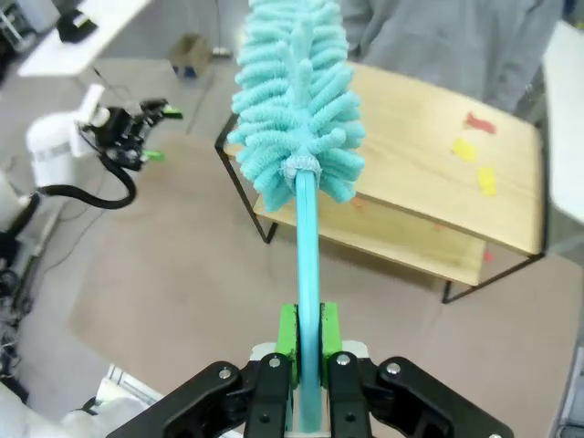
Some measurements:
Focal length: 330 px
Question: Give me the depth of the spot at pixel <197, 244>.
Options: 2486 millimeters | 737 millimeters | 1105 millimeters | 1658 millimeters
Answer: 737 millimeters

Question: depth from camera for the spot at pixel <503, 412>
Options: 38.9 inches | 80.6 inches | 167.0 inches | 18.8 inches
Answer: 18.8 inches

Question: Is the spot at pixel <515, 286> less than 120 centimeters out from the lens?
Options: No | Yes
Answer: Yes

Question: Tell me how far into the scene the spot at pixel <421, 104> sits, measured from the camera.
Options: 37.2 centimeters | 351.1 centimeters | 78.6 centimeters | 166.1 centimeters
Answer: 37.2 centimeters

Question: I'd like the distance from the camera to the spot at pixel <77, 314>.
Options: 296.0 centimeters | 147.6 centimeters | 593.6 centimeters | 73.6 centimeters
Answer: 73.6 centimeters

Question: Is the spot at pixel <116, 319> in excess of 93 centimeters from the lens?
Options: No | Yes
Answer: No

